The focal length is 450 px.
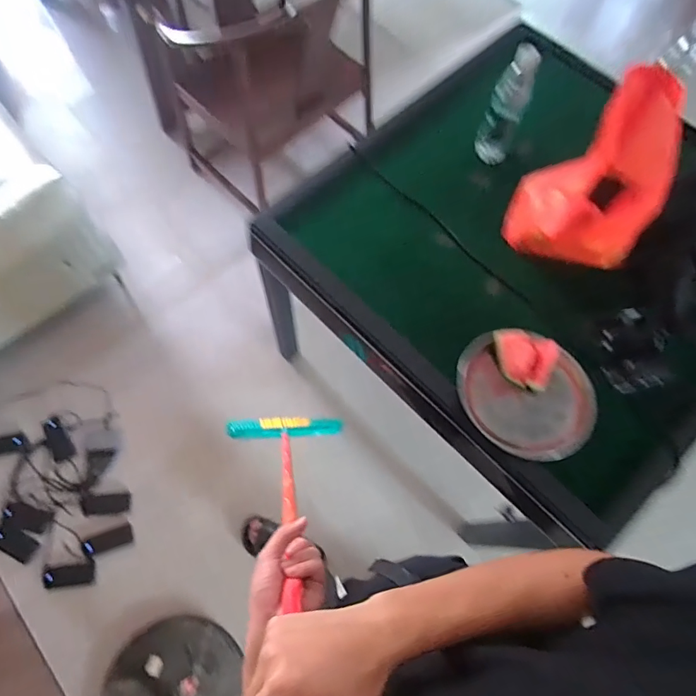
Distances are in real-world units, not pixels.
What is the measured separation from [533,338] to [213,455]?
3.763 ft

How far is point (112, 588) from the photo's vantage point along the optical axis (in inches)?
52.06

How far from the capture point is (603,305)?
101.8 cm

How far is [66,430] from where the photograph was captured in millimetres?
1493

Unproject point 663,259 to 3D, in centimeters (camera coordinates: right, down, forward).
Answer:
(59.4, -16.4, 91.2)

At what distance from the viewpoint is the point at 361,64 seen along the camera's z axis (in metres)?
1.670

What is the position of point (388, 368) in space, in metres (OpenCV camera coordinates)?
(0.080, 0.044, 0.922)

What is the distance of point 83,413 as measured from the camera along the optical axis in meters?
1.525

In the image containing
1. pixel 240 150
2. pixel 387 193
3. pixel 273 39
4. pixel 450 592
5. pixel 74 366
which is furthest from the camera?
pixel 240 150

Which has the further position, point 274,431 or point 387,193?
point 274,431

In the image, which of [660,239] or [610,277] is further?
[610,277]

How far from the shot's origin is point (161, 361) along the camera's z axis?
162.5 centimetres

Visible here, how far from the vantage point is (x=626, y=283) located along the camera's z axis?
980mm

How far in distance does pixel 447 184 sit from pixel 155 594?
1.466m

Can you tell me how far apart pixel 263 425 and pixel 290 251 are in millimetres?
624

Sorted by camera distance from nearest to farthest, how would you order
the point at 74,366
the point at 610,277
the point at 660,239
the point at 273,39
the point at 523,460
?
the point at 523,460
the point at 660,239
the point at 610,277
the point at 273,39
the point at 74,366

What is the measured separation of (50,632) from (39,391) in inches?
30.54

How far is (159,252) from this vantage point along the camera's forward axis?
1755 mm

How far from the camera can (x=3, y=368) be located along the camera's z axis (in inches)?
59.25

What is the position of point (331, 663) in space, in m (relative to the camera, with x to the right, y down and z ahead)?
(-0.012, 0.219, 0.297)

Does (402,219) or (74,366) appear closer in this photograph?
(402,219)

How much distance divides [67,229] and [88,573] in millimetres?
1091

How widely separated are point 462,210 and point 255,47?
0.718 metres
